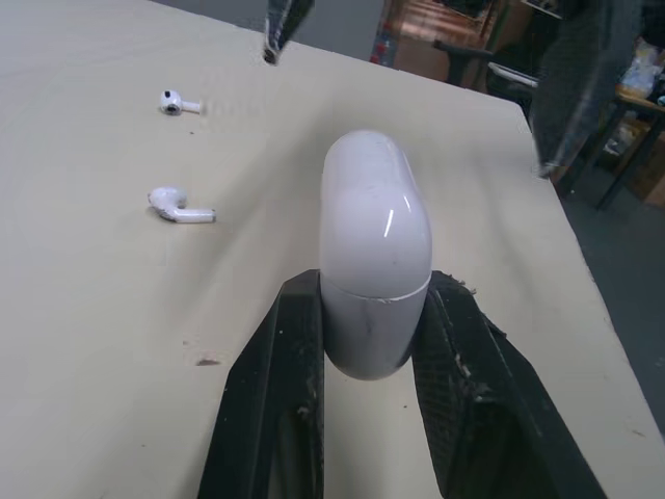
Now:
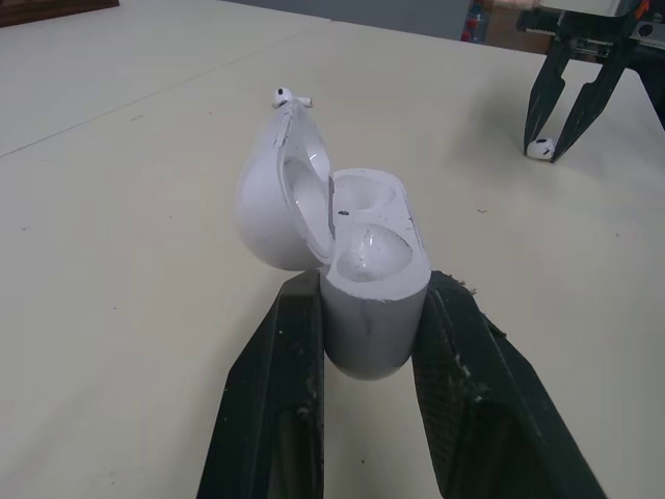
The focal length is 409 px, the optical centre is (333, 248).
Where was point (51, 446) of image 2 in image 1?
out of view
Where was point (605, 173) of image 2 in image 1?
[494, 193]
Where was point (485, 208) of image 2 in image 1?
hidden
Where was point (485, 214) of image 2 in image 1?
hidden
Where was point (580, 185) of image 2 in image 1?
[472, 203]
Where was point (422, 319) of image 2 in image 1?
on the gripper
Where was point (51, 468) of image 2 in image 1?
out of view
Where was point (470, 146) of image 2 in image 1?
hidden
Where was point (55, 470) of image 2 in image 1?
out of view
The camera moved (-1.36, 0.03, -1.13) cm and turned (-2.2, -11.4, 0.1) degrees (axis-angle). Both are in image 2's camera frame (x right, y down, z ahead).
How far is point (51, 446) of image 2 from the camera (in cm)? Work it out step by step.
Same point in image 1: out of view, so can't triangulate
Depth by eye ~ 11.5 cm
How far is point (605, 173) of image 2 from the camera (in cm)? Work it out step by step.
Same point in image 1: (494, 193)
Lens distortion: small
With the camera's turn undone = (494, 193) rotated by (2.2, 11.4, -0.1) degrees = (599, 170)
Disparity in x = 599 - 605 = -6 px, too small to triangulate
Depth by eye ~ 27.5 cm
